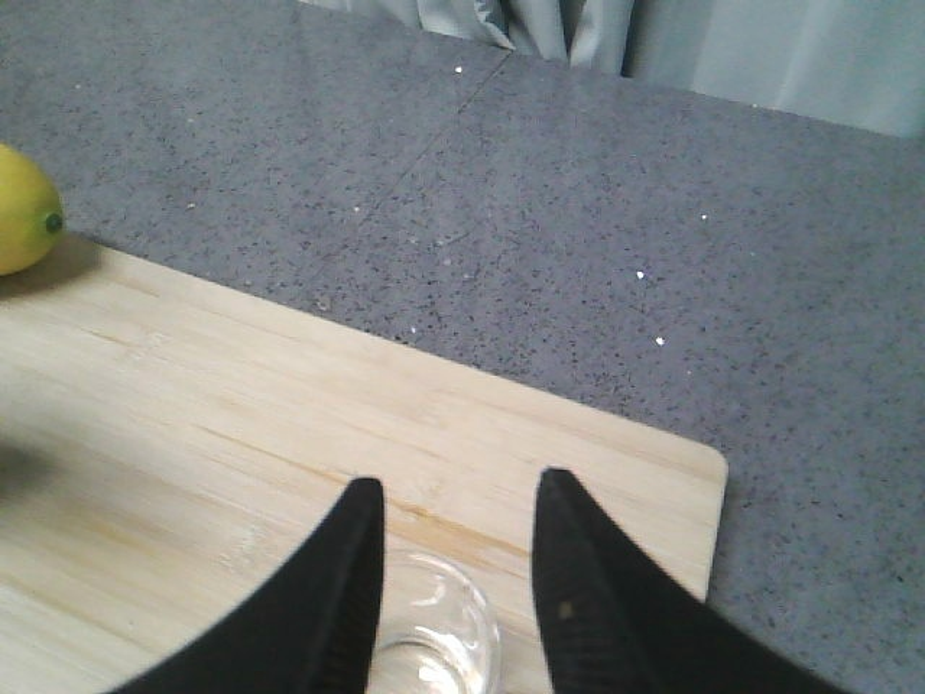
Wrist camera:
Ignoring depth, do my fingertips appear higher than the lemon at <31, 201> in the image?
No.
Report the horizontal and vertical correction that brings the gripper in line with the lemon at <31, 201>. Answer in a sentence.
For the TCP to aim directly at the lemon at <31, 201>, the required in-plane correction is 18.4 centimeters to the left and 1.6 centimeters up.
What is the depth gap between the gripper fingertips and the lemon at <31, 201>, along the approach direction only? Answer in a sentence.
The fingertips would come level with the lemon at <31, 201> after a forward move of 20.9 centimeters.
